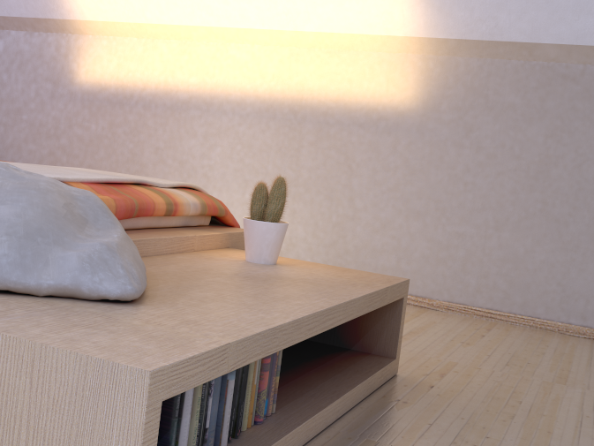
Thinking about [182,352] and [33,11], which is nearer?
[182,352]

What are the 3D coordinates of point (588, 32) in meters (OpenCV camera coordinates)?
(1.29, -0.84, 3.46)

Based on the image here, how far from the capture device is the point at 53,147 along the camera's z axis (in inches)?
186

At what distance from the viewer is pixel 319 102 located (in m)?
4.07

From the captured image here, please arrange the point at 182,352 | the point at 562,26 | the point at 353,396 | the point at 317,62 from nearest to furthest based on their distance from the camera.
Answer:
the point at 182,352, the point at 353,396, the point at 562,26, the point at 317,62

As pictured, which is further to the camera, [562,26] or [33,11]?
[33,11]

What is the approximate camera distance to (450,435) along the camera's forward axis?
196cm

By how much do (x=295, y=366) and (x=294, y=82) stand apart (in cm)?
223

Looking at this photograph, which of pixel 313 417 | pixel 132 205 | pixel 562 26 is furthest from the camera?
pixel 562 26

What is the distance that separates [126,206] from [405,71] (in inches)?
81.3

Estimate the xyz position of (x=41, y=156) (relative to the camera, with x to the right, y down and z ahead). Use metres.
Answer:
(-1.56, -0.40, 4.75)

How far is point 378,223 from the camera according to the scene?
13.0ft

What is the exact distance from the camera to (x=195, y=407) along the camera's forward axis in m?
1.42

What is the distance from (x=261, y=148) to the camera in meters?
4.20

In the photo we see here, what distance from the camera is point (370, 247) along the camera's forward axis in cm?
398

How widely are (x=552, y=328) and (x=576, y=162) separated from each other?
0.77m

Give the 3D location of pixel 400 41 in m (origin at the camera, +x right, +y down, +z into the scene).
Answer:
(0.51, -0.90, 3.85)

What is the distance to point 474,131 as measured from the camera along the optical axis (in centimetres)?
377

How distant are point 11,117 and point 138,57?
3.23ft

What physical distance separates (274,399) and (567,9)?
2.45 metres

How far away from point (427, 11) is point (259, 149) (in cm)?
115

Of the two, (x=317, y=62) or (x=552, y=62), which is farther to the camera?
(x=317, y=62)

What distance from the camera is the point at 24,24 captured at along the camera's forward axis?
187 inches
